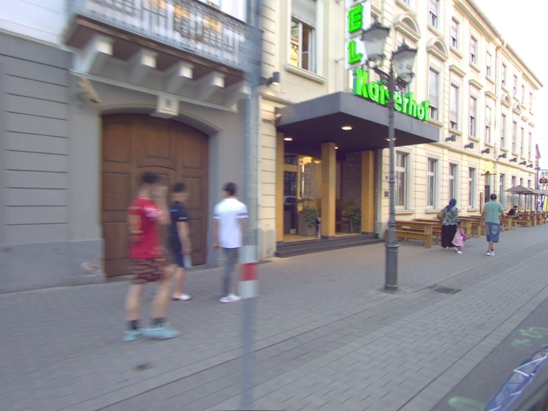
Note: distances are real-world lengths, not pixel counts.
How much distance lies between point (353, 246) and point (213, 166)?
5.28m

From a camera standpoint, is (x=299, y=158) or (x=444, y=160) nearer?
(x=299, y=158)

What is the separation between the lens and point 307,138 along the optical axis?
1104 cm

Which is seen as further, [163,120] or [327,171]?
[327,171]

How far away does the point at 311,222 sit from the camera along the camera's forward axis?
11297 millimetres

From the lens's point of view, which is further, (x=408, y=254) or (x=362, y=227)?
(x=362, y=227)

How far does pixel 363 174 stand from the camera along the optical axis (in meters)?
12.6

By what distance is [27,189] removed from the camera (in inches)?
202

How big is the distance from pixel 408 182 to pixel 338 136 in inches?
206

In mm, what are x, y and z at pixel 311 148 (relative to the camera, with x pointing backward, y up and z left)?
(-12039, 1928, -1286)

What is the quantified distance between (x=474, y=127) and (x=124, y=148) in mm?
20307

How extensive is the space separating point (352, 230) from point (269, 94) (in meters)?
11.6

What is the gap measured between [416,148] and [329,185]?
578cm

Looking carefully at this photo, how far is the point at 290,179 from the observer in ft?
39.7

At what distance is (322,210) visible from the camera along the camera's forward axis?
11.0 metres

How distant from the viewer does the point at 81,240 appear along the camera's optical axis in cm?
567

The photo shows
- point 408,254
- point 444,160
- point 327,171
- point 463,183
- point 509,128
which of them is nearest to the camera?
point 408,254

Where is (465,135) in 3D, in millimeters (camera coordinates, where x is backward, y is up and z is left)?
(-18698, 3598, -10140)

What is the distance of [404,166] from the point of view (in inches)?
554

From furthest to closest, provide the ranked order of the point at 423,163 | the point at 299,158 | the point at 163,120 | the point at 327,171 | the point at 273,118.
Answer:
the point at 423,163, the point at 299,158, the point at 327,171, the point at 163,120, the point at 273,118

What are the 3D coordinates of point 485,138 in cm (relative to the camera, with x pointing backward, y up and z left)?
(-2108, 382, -1256)

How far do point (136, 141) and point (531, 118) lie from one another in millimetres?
33233

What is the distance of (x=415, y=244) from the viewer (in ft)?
39.1
